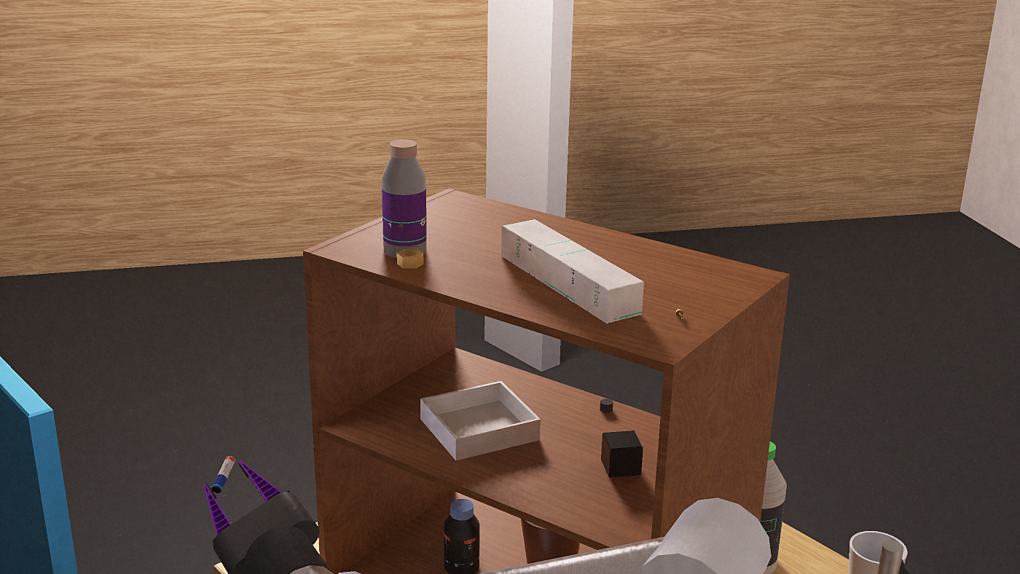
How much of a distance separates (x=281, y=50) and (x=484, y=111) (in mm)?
824

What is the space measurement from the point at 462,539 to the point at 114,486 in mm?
2090

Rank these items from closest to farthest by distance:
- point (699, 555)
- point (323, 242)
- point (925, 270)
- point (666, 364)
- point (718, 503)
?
point (699, 555) < point (718, 503) < point (666, 364) < point (323, 242) < point (925, 270)

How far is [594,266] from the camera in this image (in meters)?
1.272

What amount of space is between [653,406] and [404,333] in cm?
235.2

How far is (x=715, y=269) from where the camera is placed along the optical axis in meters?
1.367

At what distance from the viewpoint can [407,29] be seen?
15.272 ft

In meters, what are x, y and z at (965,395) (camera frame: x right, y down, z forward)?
(1.468, 0.351, 3.941)

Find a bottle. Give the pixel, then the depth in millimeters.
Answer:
[403,200], 1353 millimeters

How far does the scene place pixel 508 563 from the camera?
162.1cm

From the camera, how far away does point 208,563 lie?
10.054ft

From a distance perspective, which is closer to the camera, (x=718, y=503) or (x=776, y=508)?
(x=718, y=503)

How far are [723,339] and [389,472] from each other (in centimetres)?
57.8

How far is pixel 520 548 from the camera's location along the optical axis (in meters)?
1.653

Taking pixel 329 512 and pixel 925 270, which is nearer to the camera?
pixel 329 512

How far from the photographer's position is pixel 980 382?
158.68 inches

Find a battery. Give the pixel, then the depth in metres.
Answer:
(223, 474), 1.299 metres

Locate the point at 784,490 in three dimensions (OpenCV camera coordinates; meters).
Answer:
(0.355, 0.263, 1.582)

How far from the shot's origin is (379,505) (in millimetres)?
1631
